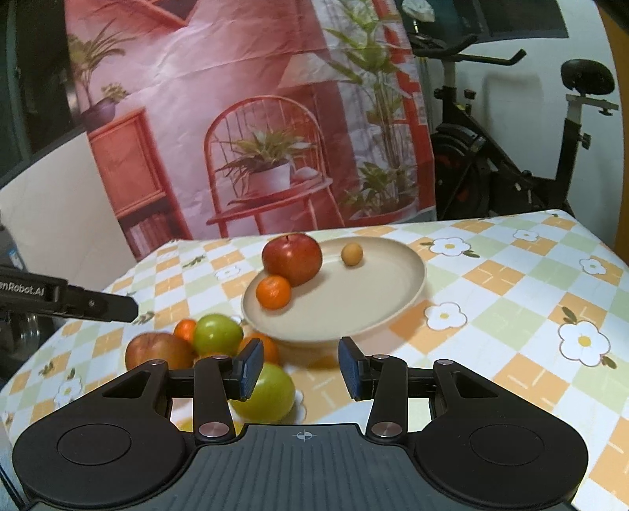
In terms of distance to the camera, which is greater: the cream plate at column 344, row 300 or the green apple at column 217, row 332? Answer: The cream plate
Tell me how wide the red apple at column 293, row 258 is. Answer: Approximately 67 millimeters
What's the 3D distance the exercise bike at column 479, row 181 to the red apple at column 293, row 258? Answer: Approximately 1108 millimeters
